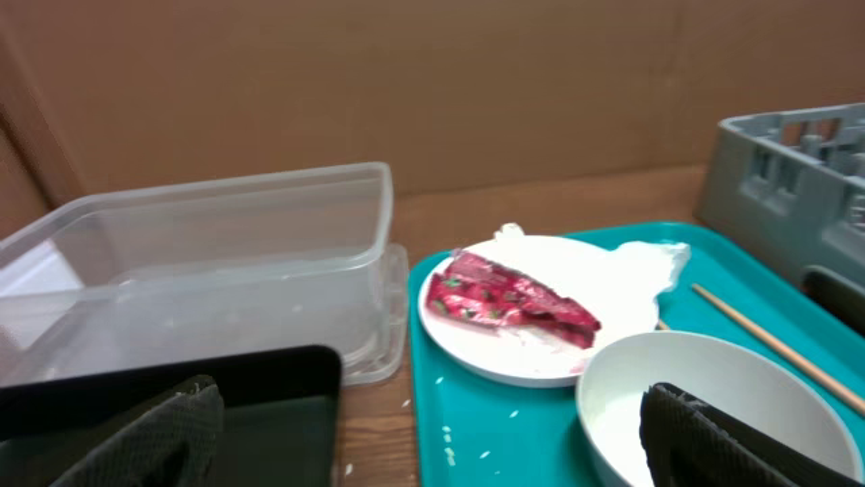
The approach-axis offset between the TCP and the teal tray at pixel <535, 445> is 11.3 centimeters.
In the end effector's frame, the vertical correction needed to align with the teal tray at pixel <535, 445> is 15.2 centimeters down.
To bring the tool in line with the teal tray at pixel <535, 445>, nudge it right.
